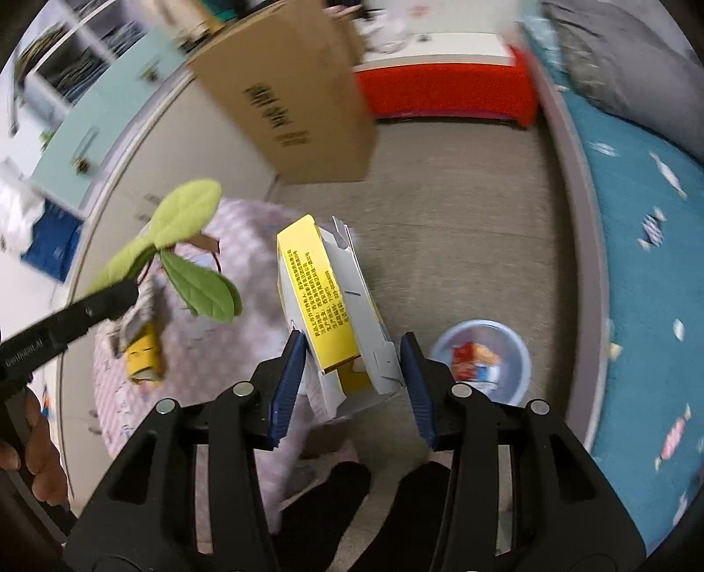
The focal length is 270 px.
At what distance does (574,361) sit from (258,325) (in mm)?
943

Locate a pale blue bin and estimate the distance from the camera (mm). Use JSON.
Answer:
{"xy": [513, 357], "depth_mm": 590}

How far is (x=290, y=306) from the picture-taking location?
127 millimetres

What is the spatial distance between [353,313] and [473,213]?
3.258 ft

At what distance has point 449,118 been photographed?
1.16m

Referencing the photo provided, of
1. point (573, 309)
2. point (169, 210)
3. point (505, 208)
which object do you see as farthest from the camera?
point (505, 208)

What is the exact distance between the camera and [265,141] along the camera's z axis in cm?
102.8

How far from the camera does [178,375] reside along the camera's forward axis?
0.27m

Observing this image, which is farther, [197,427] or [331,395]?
[331,395]

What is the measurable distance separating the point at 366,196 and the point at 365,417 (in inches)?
34.38

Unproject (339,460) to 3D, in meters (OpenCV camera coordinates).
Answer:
(-0.054, 0.664, 0.787)

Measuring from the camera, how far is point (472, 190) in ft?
3.25

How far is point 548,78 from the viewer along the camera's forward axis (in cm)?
60.4

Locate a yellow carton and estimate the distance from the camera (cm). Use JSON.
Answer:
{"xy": [326, 308], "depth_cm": 11.3}

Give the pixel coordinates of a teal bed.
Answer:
(651, 246)

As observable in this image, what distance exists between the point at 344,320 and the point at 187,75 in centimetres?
116.6

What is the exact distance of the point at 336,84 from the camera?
2.656 ft

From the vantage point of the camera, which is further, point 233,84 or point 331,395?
point 233,84

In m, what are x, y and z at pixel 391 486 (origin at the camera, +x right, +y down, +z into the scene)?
(0.124, 0.728, 0.701)

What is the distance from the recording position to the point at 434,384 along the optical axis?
3.24 inches
